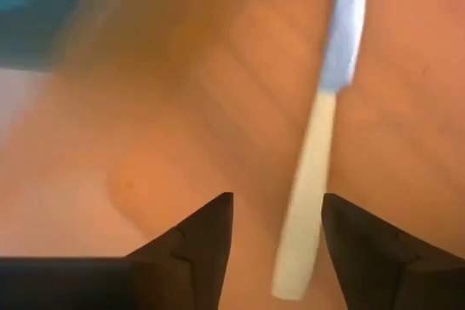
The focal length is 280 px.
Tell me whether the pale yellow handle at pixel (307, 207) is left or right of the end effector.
Right, no doubt.
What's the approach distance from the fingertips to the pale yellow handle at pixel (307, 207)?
Roughly 3.4cm.
